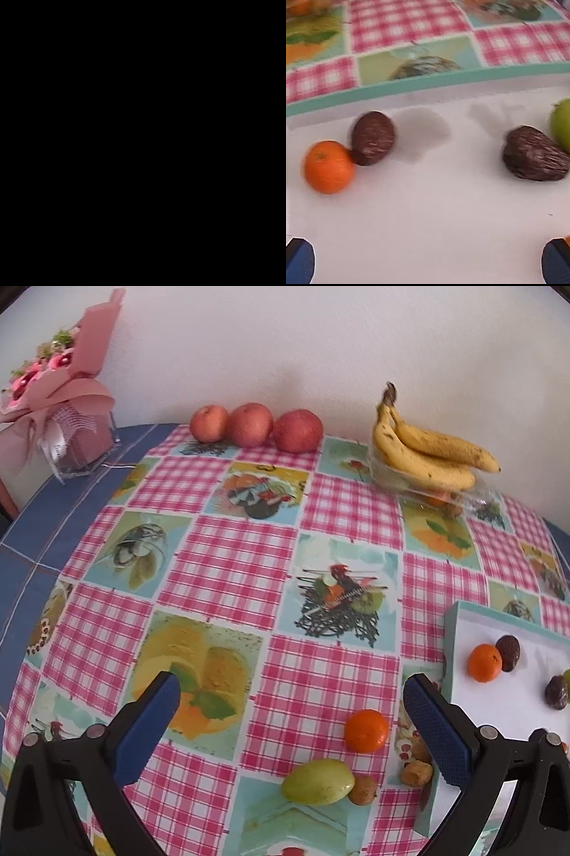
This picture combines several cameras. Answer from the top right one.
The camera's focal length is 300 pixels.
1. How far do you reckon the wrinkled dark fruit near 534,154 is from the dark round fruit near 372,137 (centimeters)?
10.9 cm
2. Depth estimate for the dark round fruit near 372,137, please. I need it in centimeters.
20.1 cm
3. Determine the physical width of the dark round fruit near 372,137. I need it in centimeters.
3.3 cm
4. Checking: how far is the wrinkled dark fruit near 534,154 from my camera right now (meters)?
0.192 m
